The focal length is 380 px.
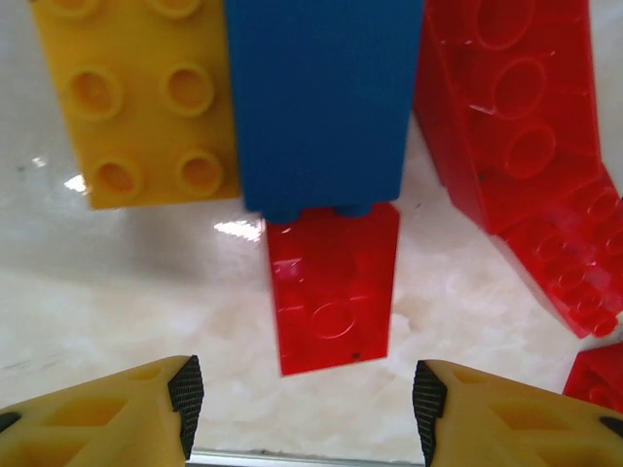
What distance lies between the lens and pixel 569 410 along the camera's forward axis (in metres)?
0.066

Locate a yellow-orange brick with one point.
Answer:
[146,117]

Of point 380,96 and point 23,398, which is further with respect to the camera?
point 23,398

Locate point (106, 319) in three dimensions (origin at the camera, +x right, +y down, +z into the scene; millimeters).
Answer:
(-60, 25, 115)

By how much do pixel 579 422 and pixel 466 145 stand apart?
56 millimetres

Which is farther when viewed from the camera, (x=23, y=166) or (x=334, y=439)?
(x=334, y=439)

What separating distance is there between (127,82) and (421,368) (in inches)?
3.36

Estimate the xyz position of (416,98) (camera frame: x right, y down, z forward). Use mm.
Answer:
(28, -35, 95)

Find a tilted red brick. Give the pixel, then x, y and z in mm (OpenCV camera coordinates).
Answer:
[526, 117], at (51, -27, 87)

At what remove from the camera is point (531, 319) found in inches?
6.03

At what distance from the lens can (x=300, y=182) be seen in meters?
0.072

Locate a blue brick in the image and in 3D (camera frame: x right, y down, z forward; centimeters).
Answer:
[326, 98], at (0.4, -2.4, 6.5)

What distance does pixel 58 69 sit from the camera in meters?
0.065

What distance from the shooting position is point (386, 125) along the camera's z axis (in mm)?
70

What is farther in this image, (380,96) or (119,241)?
(119,241)

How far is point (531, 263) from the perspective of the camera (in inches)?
4.38

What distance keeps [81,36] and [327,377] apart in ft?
0.425

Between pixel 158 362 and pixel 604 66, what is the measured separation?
0.141 meters

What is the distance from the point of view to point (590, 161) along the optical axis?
0.305 feet

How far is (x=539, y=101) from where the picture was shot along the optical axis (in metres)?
0.086
